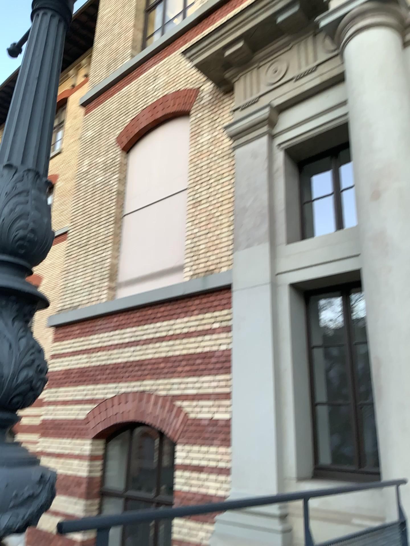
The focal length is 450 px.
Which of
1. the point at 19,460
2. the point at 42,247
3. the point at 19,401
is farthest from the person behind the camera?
the point at 42,247

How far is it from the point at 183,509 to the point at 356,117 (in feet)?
11.9

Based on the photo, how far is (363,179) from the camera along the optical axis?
3756 millimetres

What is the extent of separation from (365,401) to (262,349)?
1117 millimetres

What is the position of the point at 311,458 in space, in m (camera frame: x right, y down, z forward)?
(1.08, 1.92, 4.55)

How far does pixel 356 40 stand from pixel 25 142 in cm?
395

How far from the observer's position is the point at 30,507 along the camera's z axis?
0.94 meters

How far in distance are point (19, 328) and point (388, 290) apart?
2.86m

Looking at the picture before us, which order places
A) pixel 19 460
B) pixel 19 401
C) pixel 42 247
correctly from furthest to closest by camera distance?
pixel 42 247, pixel 19 401, pixel 19 460

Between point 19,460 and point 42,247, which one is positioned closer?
point 19,460

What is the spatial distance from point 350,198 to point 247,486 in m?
3.11

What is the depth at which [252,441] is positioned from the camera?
458 centimetres

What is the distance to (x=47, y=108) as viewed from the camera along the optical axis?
4.32 feet

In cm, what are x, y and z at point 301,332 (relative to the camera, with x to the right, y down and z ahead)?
(105, 71, 491)

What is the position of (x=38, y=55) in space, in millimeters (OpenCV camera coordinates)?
(-505, -646, 1386)

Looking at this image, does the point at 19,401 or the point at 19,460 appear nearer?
the point at 19,460

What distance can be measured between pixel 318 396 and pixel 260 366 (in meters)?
0.66

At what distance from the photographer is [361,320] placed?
15.4ft

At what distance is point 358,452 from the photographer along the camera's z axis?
4.32 meters

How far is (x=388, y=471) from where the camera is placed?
3012 mm

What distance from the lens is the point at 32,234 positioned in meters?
1.16

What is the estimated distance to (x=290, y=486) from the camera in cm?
427
